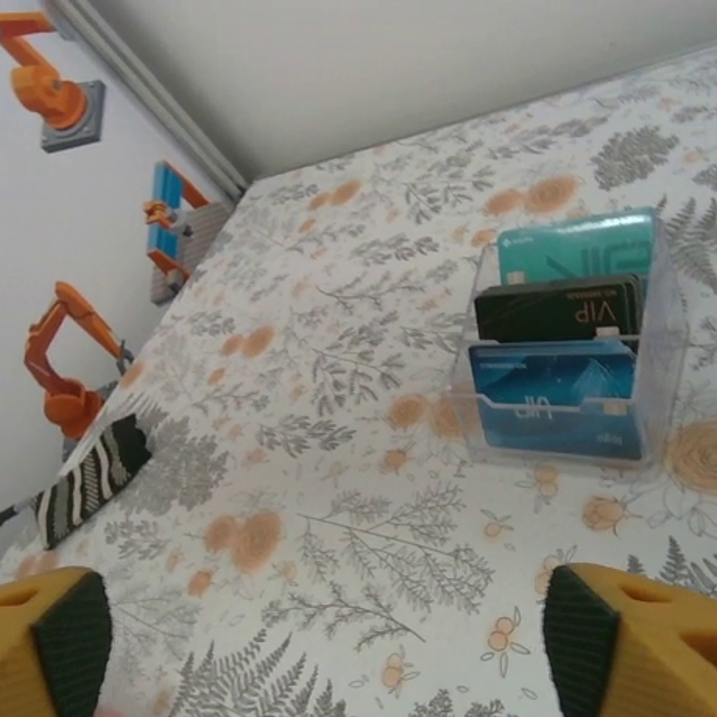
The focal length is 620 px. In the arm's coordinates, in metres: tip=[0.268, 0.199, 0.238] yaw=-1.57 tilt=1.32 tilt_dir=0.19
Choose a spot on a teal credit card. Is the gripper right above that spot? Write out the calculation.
Teal credit card: at (614, 242)
Where the gripper would land: below the image
Gap right in the image ≈ 0.073 m
Gap up in the image ≈ 0.233 m
Image right, in the arm's axes = (cos(yaw), sin(yaw)) = (cos(-1.57), sin(-1.57)) = (0.001, -1.000)
Image up, in the arm's axes = (-sin(yaw), cos(yaw)) = (1.000, 0.001)
Move = gap right × image right + gap up × image up = 0.073 × (0.001, -1.000) + 0.233 × (1.000, 0.001) = (0.233, -0.073) m
Goal = tip + move = (0.268, 0.199) + (0.233, -0.073) = (0.501, 0.126) m
Length of the move = √(0.233² + (-0.073)²) = 0.244 m
Lined up (within 0.02 m)? 0.244 ≥ 0.02, so no
